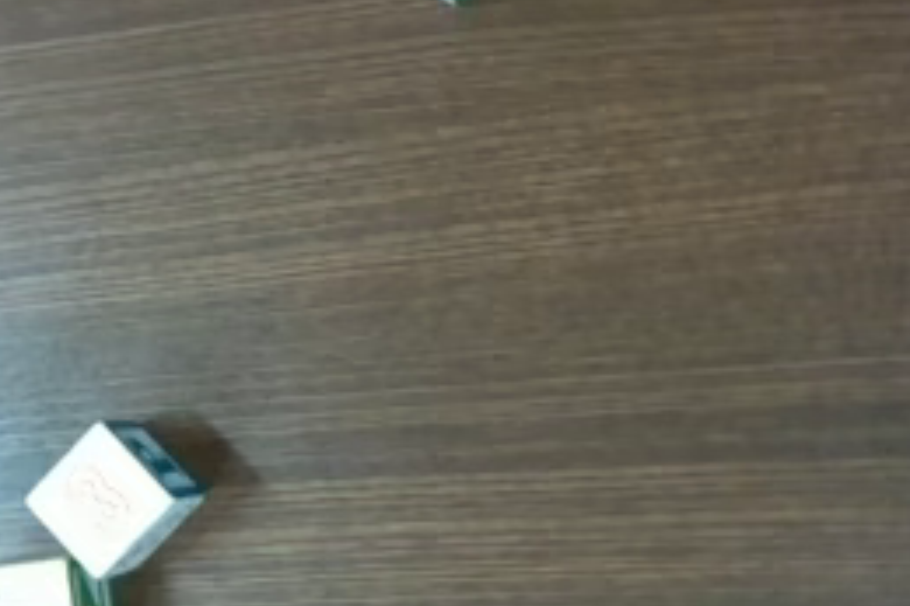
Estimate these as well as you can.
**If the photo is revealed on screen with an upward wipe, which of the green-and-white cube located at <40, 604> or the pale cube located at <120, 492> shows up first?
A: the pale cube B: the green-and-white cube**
B

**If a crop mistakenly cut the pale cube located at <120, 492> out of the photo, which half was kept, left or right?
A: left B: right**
B

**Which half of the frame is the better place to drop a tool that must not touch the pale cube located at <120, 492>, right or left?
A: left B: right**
B

